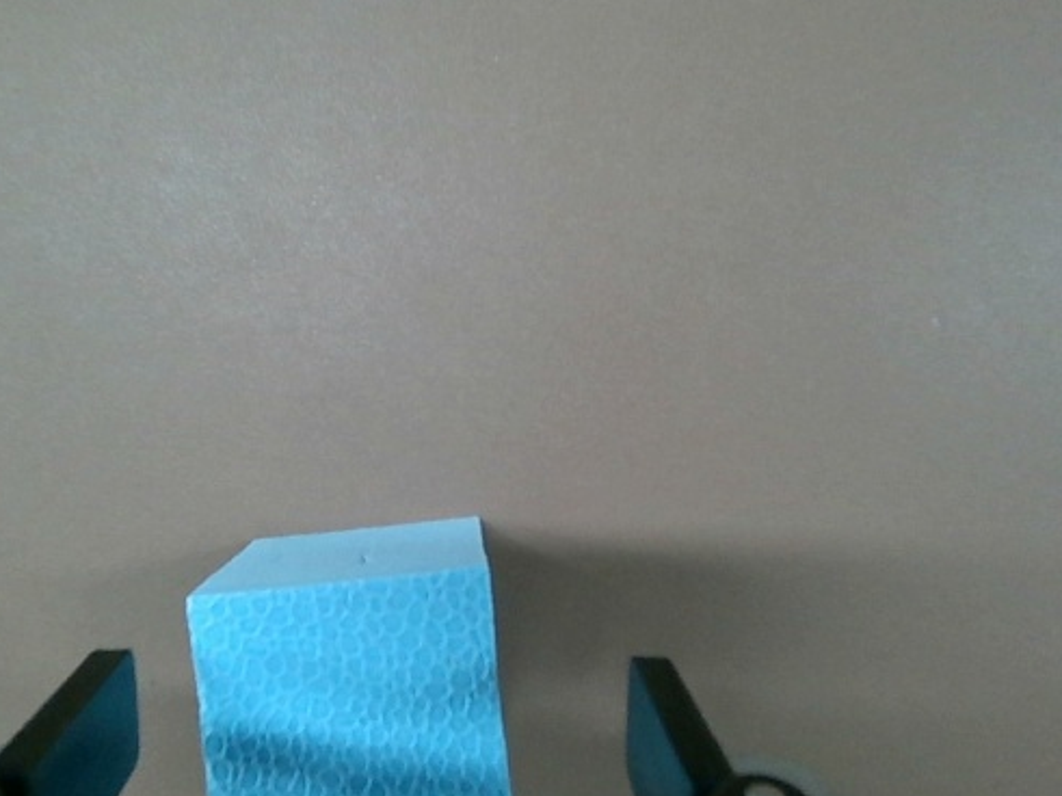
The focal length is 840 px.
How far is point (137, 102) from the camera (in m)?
0.218
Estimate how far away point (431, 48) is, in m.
0.218
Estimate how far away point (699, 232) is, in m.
0.219
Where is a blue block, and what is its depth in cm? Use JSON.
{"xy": [357, 701], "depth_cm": 15.0}
